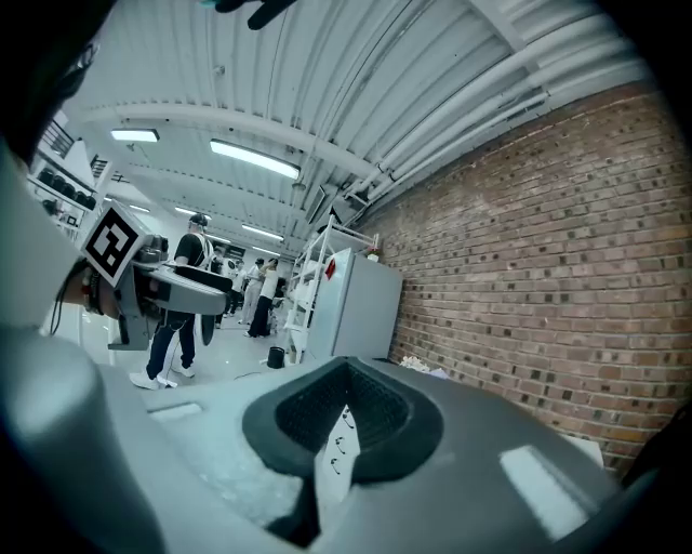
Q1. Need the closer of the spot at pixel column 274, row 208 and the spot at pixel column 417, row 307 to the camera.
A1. The spot at pixel column 417, row 307.

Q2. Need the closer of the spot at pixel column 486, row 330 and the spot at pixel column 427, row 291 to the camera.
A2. The spot at pixel column 486, row 330.

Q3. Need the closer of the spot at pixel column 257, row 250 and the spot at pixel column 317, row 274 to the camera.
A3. The spot at pixel column 317, row 274.

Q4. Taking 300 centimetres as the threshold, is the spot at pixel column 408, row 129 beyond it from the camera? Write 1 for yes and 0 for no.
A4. 0

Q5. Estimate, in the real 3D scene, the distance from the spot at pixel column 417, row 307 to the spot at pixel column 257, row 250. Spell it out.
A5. Five hundred nine centimetres.

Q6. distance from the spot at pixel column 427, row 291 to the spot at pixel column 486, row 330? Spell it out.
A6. Fifty-one centimetres.

